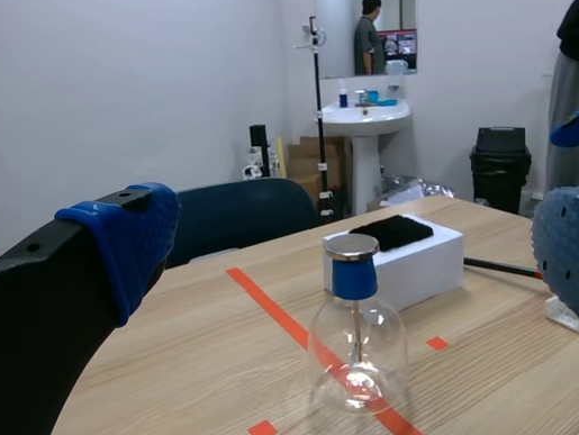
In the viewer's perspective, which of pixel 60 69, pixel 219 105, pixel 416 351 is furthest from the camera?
pixel 219 105

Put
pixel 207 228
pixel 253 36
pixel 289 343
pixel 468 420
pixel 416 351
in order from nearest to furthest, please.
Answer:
1. pixel 468 420
2. pixel 416 351
3. pixel 289 343
4. pixel 207 228
5. pixel 253 36

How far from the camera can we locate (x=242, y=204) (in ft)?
3.024

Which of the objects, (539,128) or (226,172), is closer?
(226,172)

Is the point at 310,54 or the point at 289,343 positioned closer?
the point at 289,343

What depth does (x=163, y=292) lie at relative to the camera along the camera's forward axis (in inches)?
25.81

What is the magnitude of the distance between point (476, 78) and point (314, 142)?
106.1cm

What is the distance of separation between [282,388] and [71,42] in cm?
137.8

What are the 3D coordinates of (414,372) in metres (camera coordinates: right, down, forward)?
(0.128, 0.159, 0.449)

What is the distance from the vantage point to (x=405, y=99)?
2690 millimetres

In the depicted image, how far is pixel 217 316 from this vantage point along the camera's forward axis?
0.584 meters

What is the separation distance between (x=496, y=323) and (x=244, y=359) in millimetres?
300

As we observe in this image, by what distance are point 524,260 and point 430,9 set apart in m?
2.259

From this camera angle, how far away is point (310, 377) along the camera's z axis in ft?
1.381

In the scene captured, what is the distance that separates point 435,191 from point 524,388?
2.254 metres

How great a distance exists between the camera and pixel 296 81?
2838mm

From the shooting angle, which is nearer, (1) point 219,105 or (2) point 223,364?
(2) point 223,364

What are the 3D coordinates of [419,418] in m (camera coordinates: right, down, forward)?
(0.117, 0.181, 0.392)

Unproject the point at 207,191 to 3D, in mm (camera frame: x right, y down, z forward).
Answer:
(-167, -53, 915)

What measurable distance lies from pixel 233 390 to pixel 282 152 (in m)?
2.396

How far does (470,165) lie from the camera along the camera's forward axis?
2.698m

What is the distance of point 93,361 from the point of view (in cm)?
51.0

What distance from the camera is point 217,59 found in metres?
2.086
